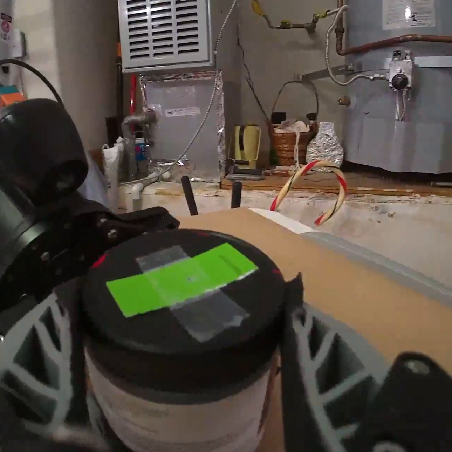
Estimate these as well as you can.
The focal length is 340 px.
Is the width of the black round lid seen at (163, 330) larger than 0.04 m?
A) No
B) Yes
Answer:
B
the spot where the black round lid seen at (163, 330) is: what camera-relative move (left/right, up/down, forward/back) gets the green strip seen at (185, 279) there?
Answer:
Left by 0.006 m, then down by 0.011 m, then back by 0.018 m
